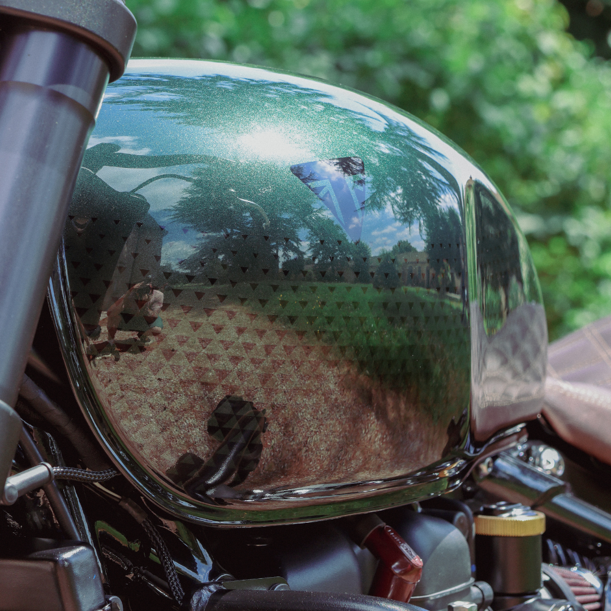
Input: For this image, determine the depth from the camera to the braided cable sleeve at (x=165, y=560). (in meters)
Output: It's about 0.849 m away.
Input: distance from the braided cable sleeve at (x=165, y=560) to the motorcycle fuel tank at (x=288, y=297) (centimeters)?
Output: Just about 22.6 cm.
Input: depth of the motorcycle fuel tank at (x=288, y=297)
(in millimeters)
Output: 823 mm or so.
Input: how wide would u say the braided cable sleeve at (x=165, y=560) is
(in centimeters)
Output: That'd be about 0.9 cm.
